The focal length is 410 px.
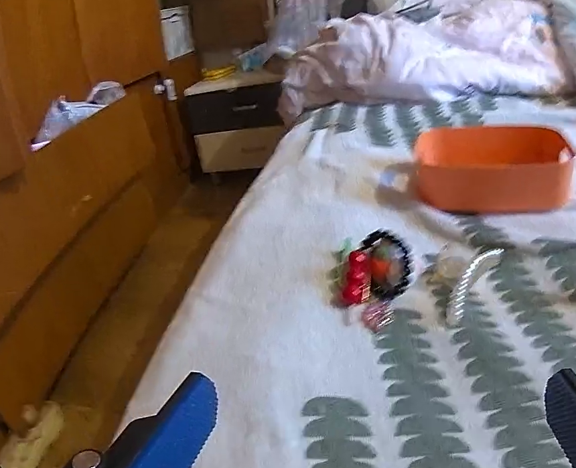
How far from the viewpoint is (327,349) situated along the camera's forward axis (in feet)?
1.025

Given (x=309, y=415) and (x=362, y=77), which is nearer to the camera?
(x=309, y=415)

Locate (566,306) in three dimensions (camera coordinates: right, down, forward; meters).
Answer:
(0.240, 0.062, 0.297)

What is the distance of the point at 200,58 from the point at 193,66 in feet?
0.305

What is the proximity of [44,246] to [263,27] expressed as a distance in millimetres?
1260

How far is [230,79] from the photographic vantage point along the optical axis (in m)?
1.529

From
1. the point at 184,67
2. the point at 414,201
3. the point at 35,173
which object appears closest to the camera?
the point at 414,201

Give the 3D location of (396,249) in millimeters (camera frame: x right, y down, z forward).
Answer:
(96, 13, 360)

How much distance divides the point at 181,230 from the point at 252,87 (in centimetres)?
57.0

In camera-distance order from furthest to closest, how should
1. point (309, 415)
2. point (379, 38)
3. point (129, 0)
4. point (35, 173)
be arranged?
point (129, 0)
point (379, 38)
point (35, 173)
point (309, 415)

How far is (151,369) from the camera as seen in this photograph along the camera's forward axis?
0.358 m

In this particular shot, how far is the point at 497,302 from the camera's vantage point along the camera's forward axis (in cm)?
33.0

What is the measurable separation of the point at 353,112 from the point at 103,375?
0.855m

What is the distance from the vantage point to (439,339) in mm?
304

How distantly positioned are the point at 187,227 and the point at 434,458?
4.363 ft

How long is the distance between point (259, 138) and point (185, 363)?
130.3 cm

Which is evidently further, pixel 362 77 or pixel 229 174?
pixel 229 174

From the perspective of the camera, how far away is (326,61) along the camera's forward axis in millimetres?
924

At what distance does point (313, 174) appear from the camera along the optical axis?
608mm

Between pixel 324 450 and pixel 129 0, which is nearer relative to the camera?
pixel 324 450

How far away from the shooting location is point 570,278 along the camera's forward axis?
1.050 ft

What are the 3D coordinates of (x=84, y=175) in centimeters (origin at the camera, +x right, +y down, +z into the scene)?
(-48.3, -13.9, 88.6)

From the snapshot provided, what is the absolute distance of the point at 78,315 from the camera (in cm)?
91.5
